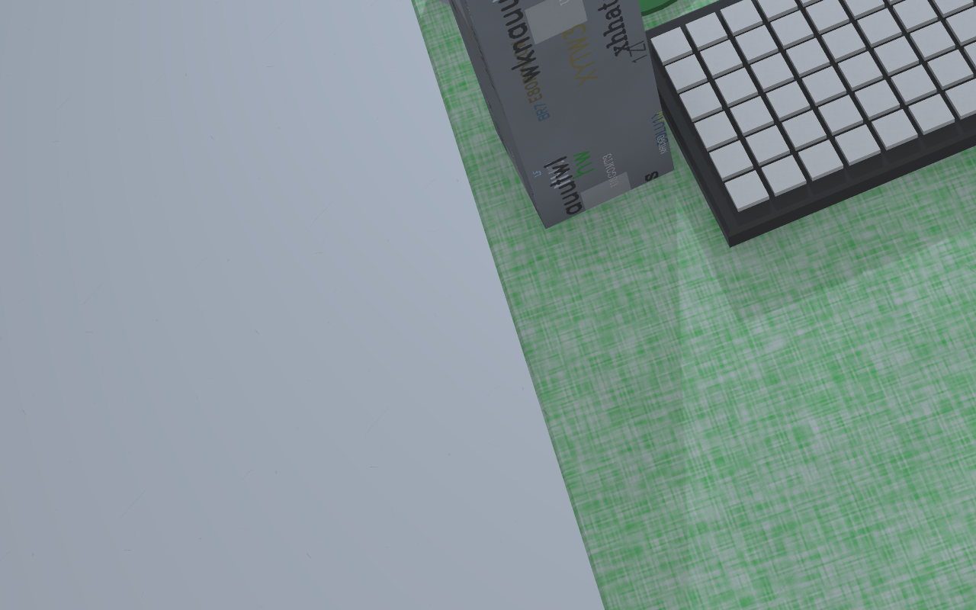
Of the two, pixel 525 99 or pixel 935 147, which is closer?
pixel 525 99

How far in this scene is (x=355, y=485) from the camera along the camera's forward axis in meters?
1.53

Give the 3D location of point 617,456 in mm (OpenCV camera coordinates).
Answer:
(59, 69, 832)

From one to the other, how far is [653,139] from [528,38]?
4.74 inches

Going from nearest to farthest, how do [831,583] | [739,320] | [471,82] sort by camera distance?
1. [831,583]
2. [739,320]
3. [471,82]

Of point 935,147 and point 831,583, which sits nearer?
point 831,583

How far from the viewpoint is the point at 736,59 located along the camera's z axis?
899mm

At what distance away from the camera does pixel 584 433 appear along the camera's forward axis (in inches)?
33.08

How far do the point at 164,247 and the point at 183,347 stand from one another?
11.0cm

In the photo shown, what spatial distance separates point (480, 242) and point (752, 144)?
753 mm

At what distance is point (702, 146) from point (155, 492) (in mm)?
821

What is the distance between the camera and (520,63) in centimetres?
78.1

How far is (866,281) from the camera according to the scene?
0.85 meters

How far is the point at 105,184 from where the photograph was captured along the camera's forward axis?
1731mm

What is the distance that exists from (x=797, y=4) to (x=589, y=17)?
179 mm

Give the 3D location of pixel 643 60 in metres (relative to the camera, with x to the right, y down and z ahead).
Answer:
(0.070, -0.109, 0.813)

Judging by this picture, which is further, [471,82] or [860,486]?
[471,82]

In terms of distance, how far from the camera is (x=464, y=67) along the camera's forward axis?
95.2 centimetres

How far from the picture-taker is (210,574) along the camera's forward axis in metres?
1.52

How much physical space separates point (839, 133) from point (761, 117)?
1.50 inches

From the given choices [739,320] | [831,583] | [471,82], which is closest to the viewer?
[831,583]

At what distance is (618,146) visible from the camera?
2.825 feet

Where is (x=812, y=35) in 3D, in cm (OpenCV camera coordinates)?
(16.1, -13.3, 89.9)
